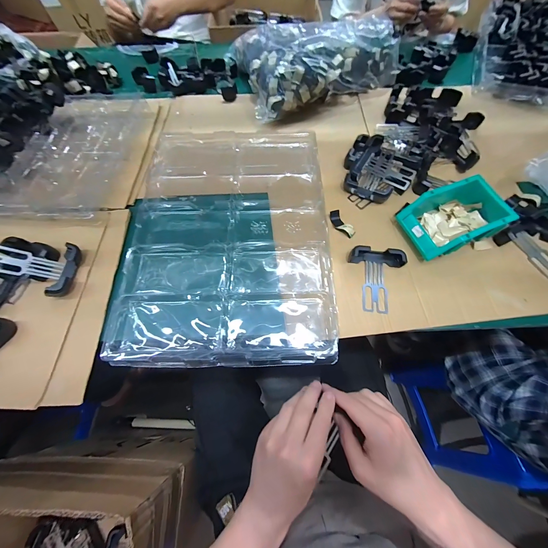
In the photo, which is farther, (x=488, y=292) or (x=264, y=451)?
(x=488, y=292)

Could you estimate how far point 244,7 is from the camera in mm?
1105

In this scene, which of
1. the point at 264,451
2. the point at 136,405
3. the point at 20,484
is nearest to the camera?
the point at 264,451

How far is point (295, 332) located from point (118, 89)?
849 mm

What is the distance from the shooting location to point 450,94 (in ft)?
2.01

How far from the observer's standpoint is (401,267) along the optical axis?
45.2 cm

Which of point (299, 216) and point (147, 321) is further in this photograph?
point (299, 216)

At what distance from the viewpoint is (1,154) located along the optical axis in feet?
1.56

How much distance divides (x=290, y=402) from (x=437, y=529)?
0.594 ft

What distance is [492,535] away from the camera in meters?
0.26

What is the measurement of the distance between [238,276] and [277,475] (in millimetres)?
292

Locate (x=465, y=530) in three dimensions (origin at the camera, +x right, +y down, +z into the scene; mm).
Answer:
(194, 260, 247)

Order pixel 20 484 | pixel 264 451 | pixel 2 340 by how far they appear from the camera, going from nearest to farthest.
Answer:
1. pixel 264 451
2. pixel 20 484
3. pixel 2 340

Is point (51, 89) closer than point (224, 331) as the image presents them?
No

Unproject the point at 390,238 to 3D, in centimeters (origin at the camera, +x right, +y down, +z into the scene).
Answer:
(23.0, -7.0, 48.1)

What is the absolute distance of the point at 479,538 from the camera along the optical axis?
9.77 inches

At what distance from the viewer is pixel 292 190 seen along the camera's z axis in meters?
0.53

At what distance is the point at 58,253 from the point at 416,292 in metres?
0.67

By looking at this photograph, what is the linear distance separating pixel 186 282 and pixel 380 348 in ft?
3.02

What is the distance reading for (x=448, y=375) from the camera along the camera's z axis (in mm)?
661

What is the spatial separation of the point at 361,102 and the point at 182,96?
1.611 ft

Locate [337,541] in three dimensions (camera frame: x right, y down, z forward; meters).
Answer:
(0.080, 0.338, 0.306)

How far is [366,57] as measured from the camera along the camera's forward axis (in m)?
0.67
